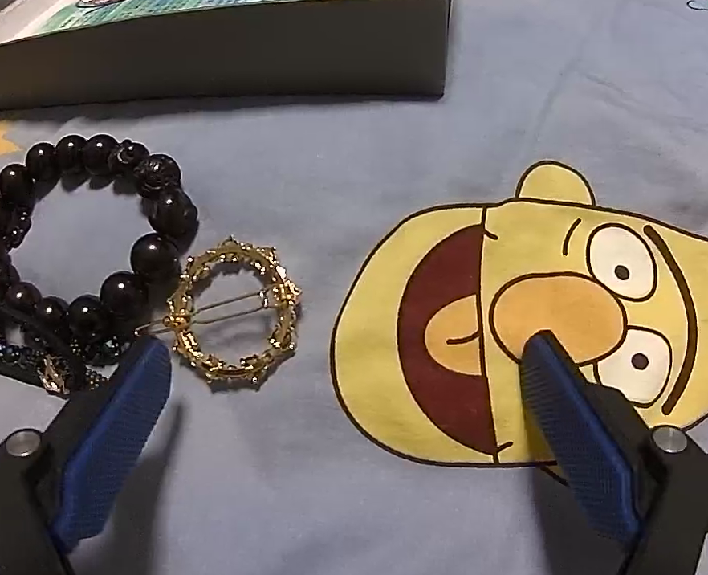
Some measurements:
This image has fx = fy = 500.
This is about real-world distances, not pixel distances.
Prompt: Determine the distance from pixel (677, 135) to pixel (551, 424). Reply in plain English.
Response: Estimated: 111 millimetres.

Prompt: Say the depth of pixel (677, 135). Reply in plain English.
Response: Its depth is about 136 millimetres.

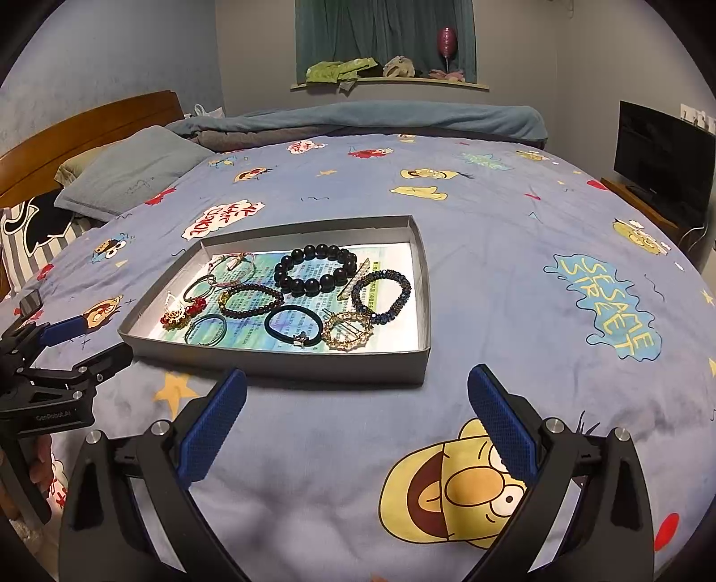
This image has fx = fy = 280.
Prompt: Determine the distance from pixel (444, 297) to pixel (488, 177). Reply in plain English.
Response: Estimated: 431 millimetres.

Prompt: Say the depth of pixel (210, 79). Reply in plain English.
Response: Its depth is about 1531 millimetres.

